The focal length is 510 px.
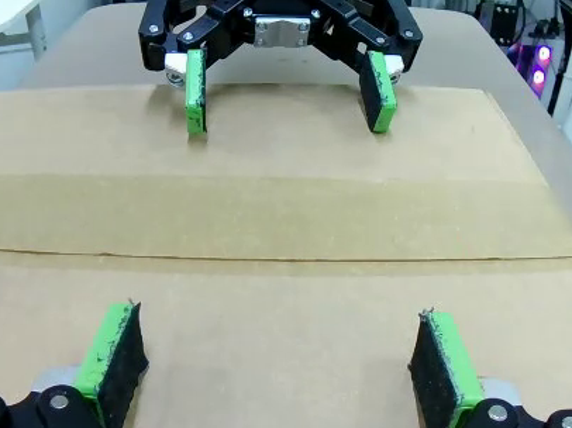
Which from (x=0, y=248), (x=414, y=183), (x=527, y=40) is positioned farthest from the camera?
(x=527, y=40)

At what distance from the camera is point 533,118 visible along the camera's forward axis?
1.557ft

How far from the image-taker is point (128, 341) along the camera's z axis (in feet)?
0.422

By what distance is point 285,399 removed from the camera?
136mm

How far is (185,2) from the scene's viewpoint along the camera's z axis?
267 mm

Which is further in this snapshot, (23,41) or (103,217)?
(23,41)

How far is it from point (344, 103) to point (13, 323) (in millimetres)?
196

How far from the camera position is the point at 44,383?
0.341ft

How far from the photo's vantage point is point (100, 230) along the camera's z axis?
0.186 m

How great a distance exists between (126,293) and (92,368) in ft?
0.184

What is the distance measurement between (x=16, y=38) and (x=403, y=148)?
103.9cm

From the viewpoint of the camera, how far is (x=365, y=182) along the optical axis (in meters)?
0.210

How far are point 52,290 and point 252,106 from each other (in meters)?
0.148

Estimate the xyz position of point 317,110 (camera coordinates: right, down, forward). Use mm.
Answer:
(17, -54, 264)

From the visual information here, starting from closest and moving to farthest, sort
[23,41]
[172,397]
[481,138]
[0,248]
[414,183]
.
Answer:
1. [172,397]
2. [0,248]
3. [414,183]
4. [481,138]
5. [23,41]

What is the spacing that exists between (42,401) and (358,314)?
0.099 meters

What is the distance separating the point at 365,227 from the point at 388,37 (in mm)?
121

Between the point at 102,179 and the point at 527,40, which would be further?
the point at 527,40

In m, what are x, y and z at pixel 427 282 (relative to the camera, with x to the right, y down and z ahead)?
(0.048, 0.023, 0.169)

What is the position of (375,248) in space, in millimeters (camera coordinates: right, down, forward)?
(32, 12, 182)

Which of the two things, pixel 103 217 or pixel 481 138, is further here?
pixel 481 138

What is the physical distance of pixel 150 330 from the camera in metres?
0.152

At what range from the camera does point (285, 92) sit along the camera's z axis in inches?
10.97
